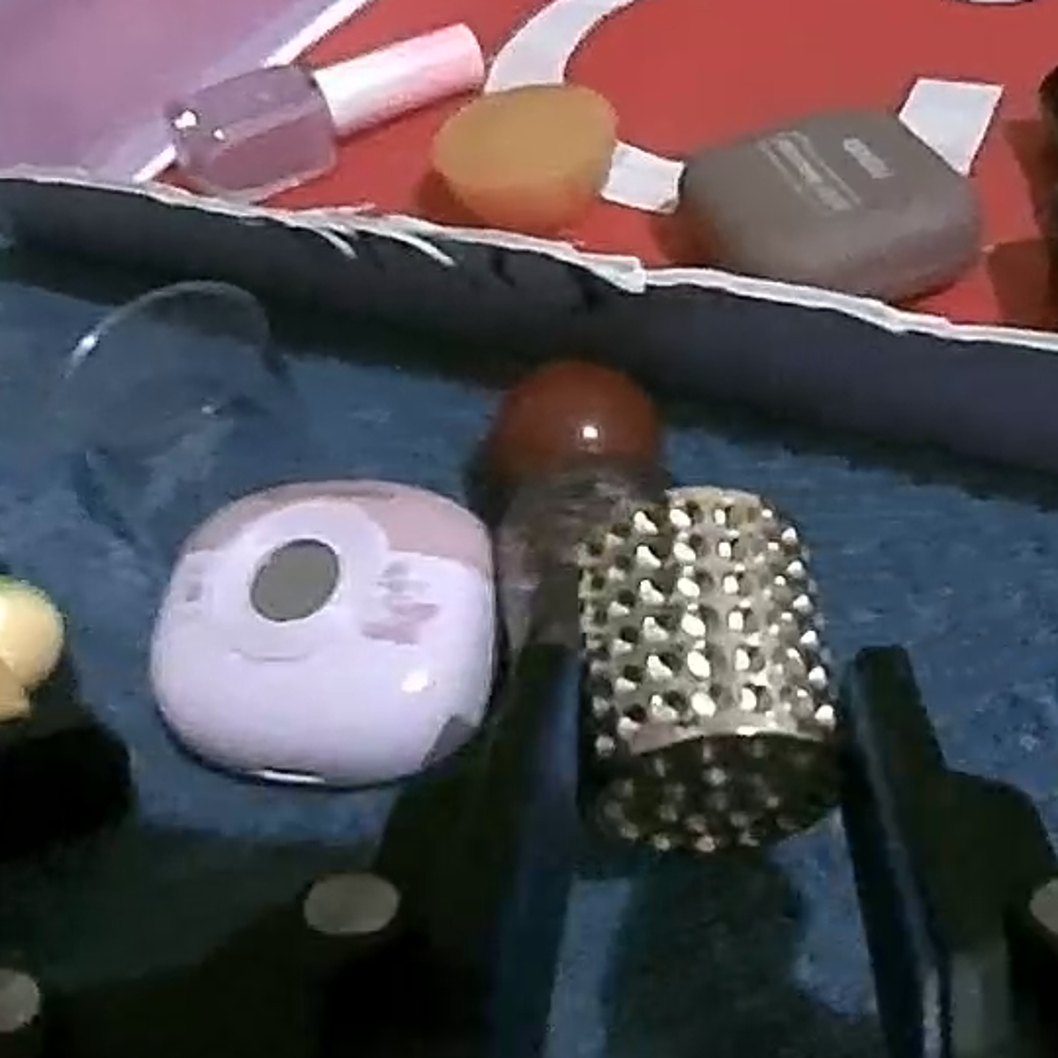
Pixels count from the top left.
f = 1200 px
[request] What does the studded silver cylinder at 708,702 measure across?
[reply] 0.9 inches
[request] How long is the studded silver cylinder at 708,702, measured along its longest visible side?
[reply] 1.5 inches
